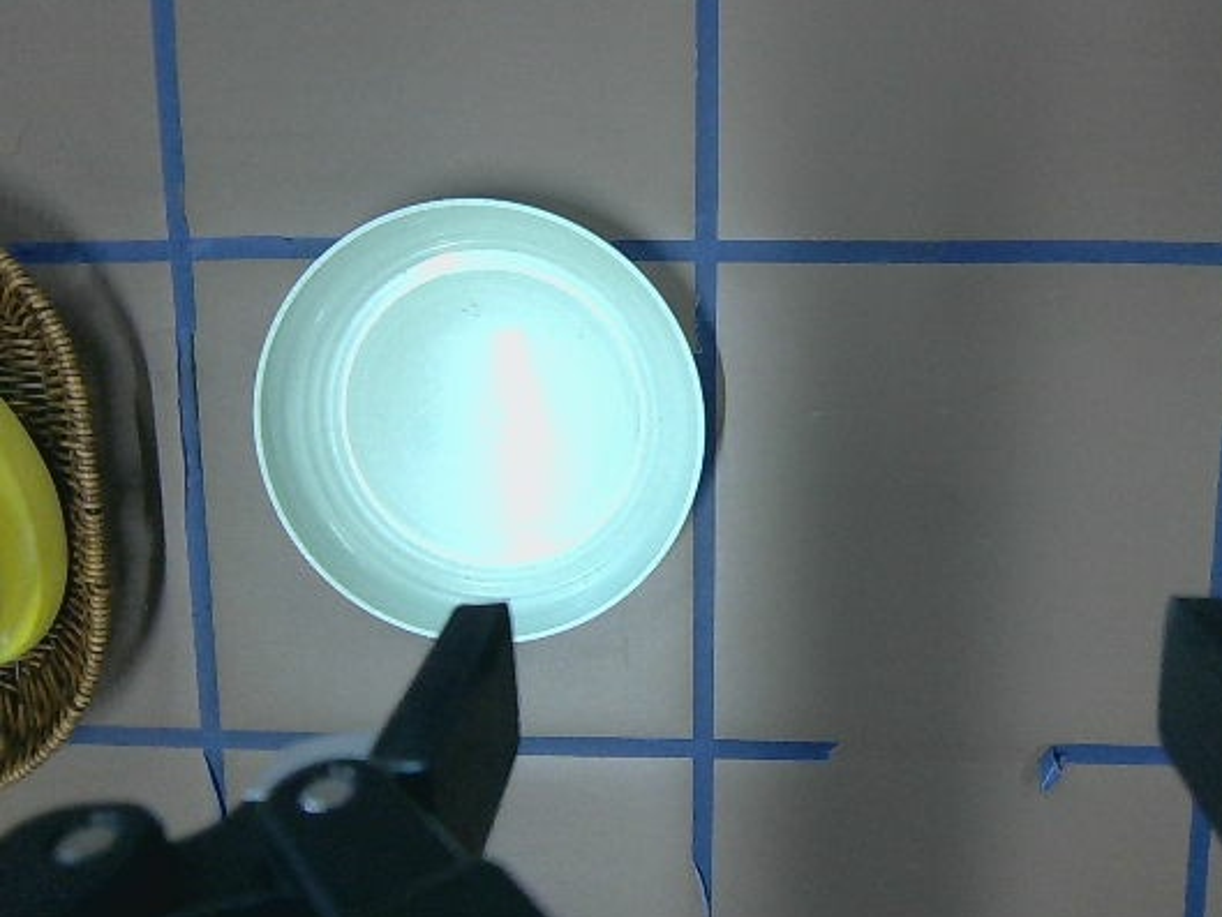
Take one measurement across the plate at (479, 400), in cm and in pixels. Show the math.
Actual span ≈ 19.7 cm
Edge pixels: (255, 419), (703, 419)
Span in pixels = 703 - 255 = 448 px
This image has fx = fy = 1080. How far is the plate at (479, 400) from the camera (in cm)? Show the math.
Distance = focal length · actual span / span in pixels = 1080 · 19.7 / 448 = 47.5 cm
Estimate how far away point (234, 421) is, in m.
0.50
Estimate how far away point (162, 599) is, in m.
0.51
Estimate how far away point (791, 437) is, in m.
0.49
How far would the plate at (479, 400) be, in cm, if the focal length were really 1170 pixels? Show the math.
Distance = focal length · actual span / span in pixels = 1170 · 19.7 / 448 = 51.4 cm
